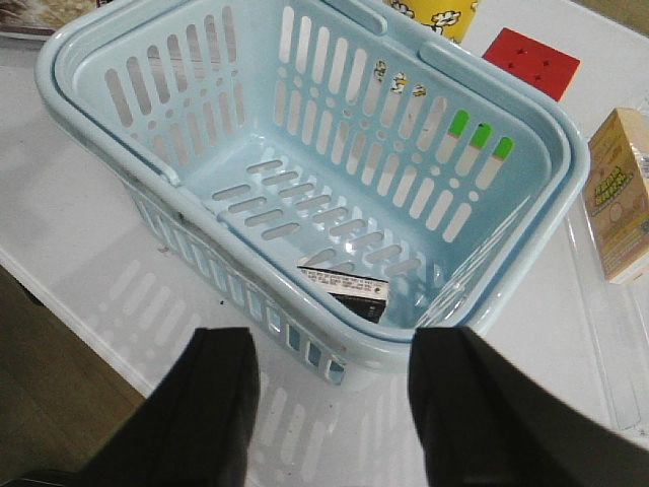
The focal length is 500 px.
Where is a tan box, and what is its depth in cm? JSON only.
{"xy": [616, 192], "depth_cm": 48.1}
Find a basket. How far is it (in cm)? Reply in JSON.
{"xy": [280, 136], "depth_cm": 52.4}
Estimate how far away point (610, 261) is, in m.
0.479
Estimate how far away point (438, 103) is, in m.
0.378
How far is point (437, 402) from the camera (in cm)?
8.7
